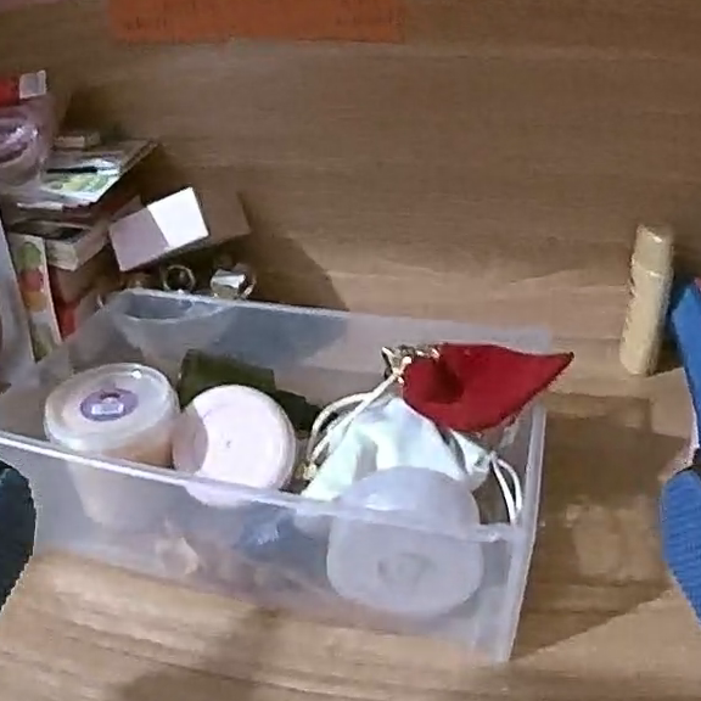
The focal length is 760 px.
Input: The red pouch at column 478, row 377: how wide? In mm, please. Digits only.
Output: 65
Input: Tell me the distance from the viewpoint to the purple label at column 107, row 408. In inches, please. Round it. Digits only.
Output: 14
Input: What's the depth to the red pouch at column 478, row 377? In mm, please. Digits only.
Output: 337
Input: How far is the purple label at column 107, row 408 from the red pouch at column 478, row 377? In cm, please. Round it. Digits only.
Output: 18
